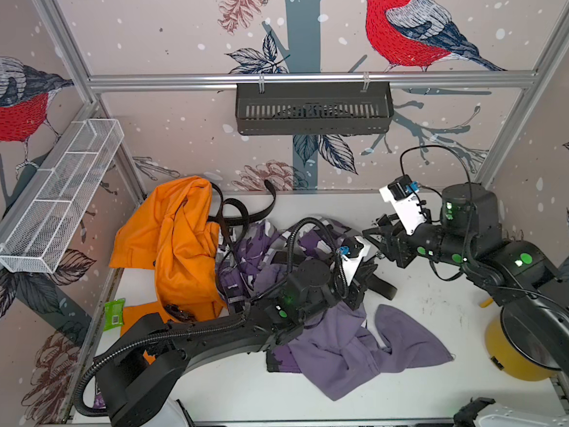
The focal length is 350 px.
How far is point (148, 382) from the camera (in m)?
0.431
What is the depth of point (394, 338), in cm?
87.1
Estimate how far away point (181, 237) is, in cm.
96.9
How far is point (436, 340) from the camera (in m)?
0.889
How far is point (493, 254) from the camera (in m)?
0.482
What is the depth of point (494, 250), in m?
0.507
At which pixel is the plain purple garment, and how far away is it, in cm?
(333, 349), 83.6 cm
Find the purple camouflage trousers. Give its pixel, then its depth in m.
(253, 258), 0.975 m
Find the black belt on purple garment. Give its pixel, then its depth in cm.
(355, 300), 66.5 cm
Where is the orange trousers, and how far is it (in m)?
(173, 234), 0.964 m
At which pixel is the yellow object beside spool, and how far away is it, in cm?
(502, 356), 83.5 cm
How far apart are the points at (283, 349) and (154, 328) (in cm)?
47.6
